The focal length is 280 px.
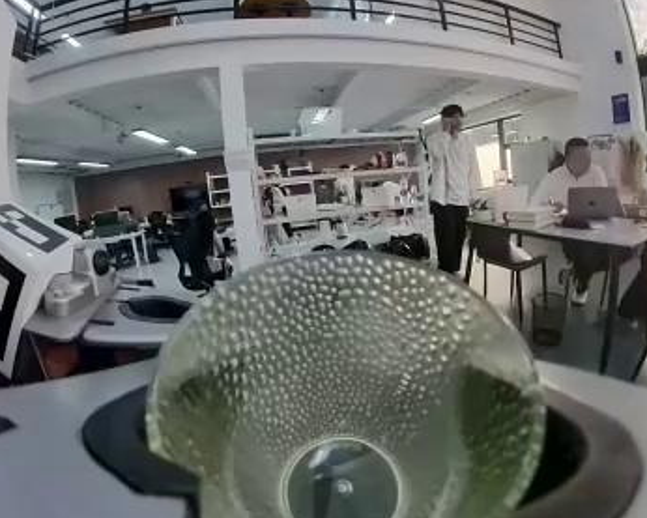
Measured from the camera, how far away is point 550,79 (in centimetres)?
285.5

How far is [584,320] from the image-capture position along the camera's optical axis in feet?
4.932

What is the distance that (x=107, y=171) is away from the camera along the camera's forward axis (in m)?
6.226

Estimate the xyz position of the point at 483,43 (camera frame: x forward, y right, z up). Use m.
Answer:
(2.572, 1.962, 2.630)

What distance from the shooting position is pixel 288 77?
3391mm

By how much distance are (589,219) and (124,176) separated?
8615mm

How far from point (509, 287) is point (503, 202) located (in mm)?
1051

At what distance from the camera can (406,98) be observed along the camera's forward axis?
172.76 inches

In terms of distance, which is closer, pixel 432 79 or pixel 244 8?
pixel 244 8

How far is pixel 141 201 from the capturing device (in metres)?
6.561

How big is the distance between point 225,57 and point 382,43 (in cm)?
167.7

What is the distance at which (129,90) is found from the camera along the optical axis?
298.7cm

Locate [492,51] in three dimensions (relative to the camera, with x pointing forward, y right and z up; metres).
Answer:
(2.611, 2.111, 2.571)

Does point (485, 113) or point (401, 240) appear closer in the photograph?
point (401, 240)

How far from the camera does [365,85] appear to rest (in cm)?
370.3

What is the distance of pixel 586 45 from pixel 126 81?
6.278 meters

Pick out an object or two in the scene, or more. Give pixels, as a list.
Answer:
- dimpled glass cup (350, 384)

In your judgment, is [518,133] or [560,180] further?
[518,133]
